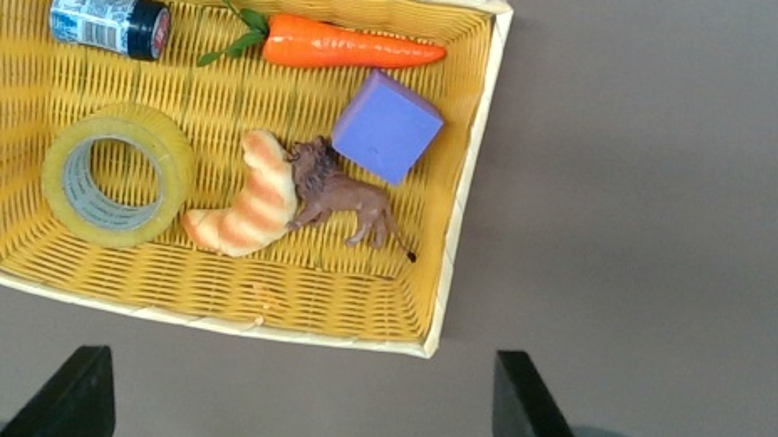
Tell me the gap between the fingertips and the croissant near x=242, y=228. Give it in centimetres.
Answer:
I'd put it at 38.5 centimetres.
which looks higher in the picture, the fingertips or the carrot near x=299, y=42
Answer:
In the picture, the carrot near x=299, y=42 appears higher than the fingertips.
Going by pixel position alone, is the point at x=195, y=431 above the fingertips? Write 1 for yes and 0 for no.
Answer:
0.
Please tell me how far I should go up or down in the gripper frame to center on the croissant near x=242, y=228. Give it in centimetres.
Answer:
The up/down offset of the croissant near x=242, y=228 from the tool axis, in the gripper frame, is 6.6 centimetres down.
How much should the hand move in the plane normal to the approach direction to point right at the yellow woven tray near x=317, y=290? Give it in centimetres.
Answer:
The sideways and vertical offset from the gripper's axis to the yellow woven tray near x=317, y=290 is 1.6 centimetres to the left and 12.5 centimetres down.
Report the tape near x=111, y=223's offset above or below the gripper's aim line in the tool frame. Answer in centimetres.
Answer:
The up/down move of the end effector in its own frame that lines it up with the tape near x=111, y=223 is 6.1 centimetres down.
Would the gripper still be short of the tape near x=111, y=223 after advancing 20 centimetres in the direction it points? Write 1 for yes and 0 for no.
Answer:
1
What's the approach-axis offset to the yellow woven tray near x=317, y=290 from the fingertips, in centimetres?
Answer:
38.5 centimetres along the approach axis.
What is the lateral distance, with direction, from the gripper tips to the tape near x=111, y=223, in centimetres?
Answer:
Something like 18.5 centimetres to the left.
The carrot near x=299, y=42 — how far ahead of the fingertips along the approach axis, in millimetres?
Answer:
About 347 millimetres.
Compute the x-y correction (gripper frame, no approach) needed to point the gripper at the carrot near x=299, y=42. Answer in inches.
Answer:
Aligning the claw with the carrot near x=299, y=42 in gripper coordinates takes 1.1 inches to the left and 3.4 inches up.
